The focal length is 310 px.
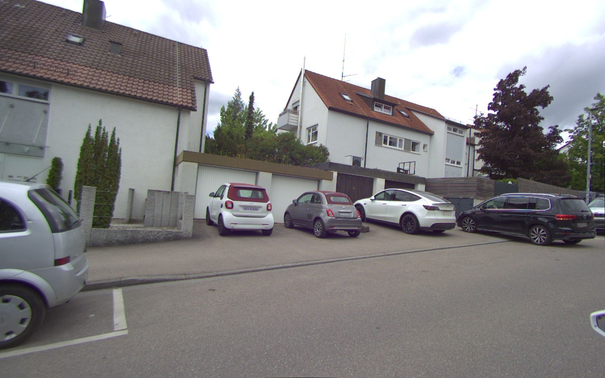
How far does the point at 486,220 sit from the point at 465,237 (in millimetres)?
1874

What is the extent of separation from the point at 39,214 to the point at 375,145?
2245cm

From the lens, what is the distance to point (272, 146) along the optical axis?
18.7 m

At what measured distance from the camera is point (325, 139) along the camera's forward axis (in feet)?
71.5

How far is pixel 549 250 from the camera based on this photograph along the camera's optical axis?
28.7 feet

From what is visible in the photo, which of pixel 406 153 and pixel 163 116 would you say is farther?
pixel 406 153

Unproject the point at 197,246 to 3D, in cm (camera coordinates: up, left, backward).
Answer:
(-131, 269, -775)

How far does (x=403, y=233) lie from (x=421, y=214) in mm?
929

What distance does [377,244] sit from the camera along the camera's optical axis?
9.15 meters

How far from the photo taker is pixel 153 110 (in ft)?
44.7

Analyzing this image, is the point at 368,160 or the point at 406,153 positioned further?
the point at 406,153

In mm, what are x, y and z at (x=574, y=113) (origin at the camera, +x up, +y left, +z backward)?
(7080, -25687, -29538)

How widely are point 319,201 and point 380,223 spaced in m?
4.21

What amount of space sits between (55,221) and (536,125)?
38.6 m

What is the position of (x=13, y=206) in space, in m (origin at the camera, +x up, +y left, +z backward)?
(-0.14, 2.92, -3.11)

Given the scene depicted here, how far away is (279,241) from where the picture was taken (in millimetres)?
8818

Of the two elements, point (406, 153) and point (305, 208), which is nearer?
point (305, 208)

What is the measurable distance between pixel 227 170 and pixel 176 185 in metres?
1.97

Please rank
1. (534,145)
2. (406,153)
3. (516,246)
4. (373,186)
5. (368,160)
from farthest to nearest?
1. (534,145)
2. (406,153)
3. (368,160)
4. (373,186)
5. (516,246)

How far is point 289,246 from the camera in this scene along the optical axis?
27.1 feet

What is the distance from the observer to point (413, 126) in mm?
25194

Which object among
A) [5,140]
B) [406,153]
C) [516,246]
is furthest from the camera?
[406,153]

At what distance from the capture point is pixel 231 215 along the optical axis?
9114 millimetres
